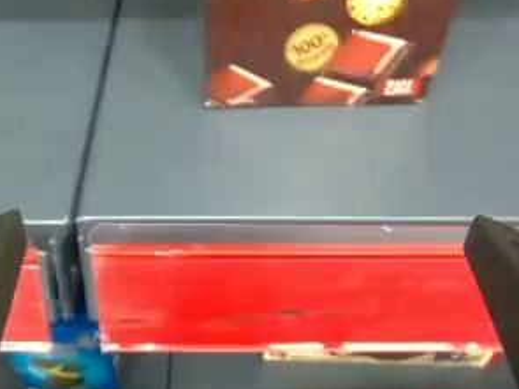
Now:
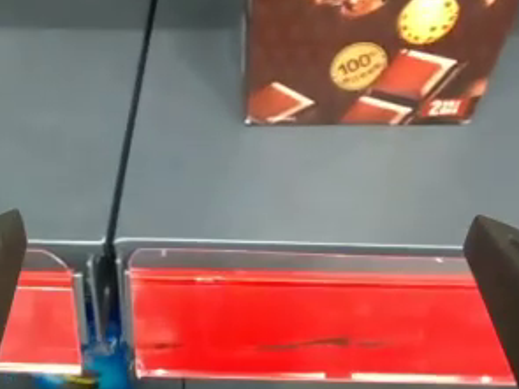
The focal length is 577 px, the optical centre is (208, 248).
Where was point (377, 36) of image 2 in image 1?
[327, 17]
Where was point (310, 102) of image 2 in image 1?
[268, 84]
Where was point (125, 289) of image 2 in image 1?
[88, 266]
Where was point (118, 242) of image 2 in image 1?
[81, 220]
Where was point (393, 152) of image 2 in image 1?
[350, 131]
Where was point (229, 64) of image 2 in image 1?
[193, 51]
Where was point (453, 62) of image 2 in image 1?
[402, 42]
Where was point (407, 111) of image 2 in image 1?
[362, 91]
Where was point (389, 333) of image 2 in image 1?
[347, 303]
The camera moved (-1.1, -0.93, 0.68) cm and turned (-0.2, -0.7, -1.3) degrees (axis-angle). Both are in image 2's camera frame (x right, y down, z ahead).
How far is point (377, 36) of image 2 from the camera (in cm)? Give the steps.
In image 1: (327, 17)
Lens distortion: small
Corrected for the turn = (327, 17) rotated by (0.2, 0.7, 1.3) degrees = (340, 17)
Parallax in x = 340 - 377 = -37 px
Pixels from centre = 340 - 208 = 132 px
Depth = (focal length · move right - pixels from centre · move ahead) / parallax = (577 · (-1.1) - 132 · 0.68) / (-37) = (-634.7 - 89.76) / (-37) = -724.46 / (-37) = 19.6 cm
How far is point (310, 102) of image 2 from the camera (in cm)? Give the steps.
In image 1: (268, 84)
Lens distortion: small
Corrected for the turn = (268, 84) rotated by (0.2, 0.7, 1.3) degrees = (279, 83)
Parallax in x = 279 - 310 = -31 px
Pixels from centre = 279 - 208 = 71 px
Depth = (focal length · move right - pixels from centre · move ahead) / parallax = (577 · (-1.1) - 71 · 0.68) / (-31) = (-634.7 - 48.28) / (-31) = -682.98 / (-31) = 22.0 cm
